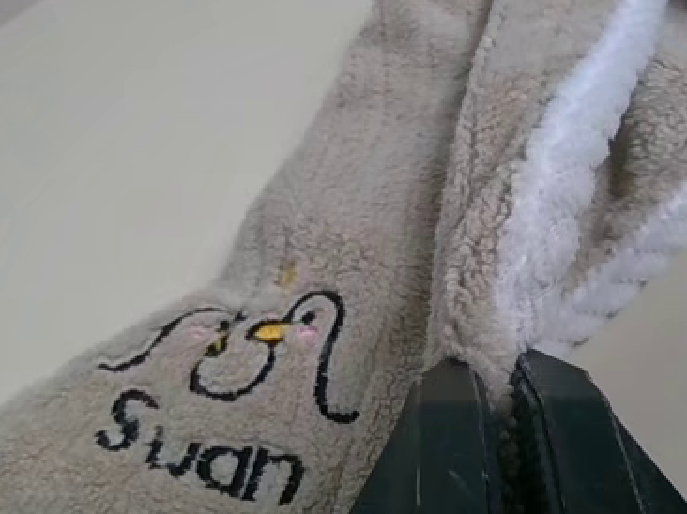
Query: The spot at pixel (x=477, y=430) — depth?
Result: Roughly 73 millimeters.
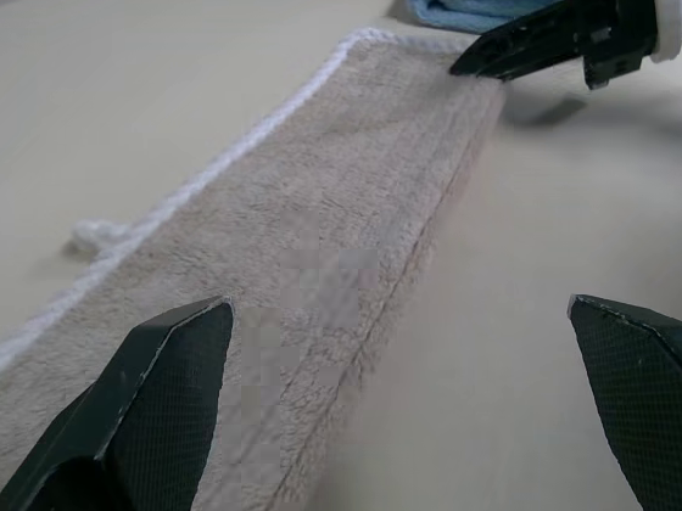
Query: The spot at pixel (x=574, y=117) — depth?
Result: Roughly 279 millimeters.
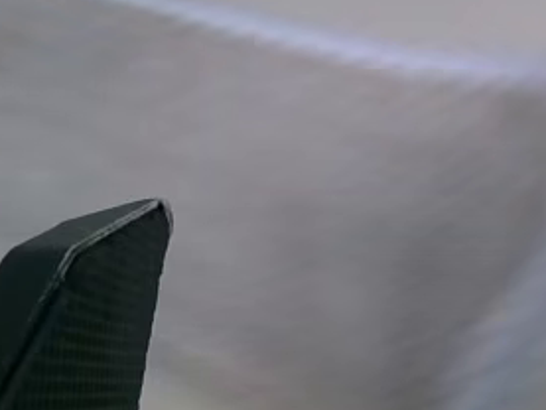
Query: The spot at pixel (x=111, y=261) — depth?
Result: Roughly 85 millimeters.
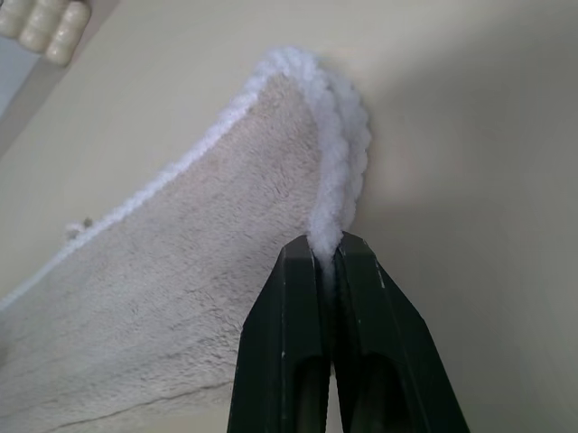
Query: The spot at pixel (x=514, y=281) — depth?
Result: Roughly 80 millimeters.
